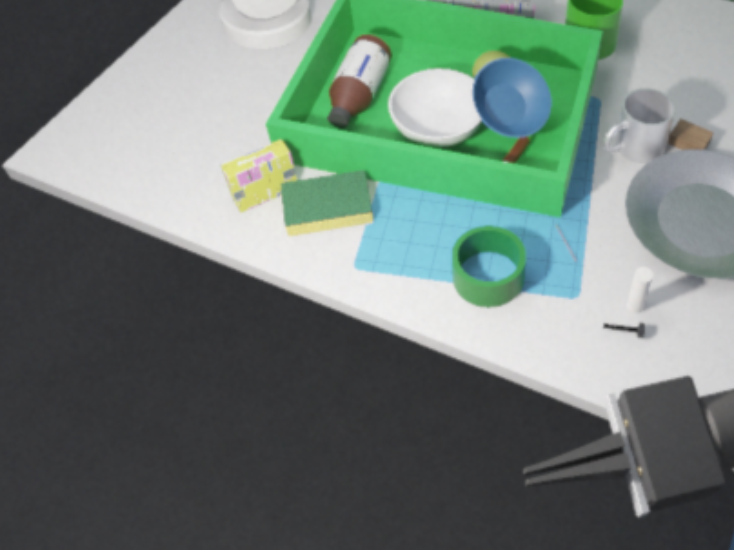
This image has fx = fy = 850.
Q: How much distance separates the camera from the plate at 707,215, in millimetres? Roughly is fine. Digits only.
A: 1078
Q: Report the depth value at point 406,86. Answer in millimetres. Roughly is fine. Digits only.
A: 1215
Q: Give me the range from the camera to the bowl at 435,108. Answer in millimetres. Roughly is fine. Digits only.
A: 1232
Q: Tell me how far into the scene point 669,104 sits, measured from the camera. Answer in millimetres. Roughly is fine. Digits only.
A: 1109
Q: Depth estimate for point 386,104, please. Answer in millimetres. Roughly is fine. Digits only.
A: 1251
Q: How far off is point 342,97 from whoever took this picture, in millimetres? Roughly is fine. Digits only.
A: 1197
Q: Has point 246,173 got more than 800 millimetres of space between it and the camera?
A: Yes
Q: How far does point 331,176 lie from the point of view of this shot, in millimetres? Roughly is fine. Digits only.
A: 1149
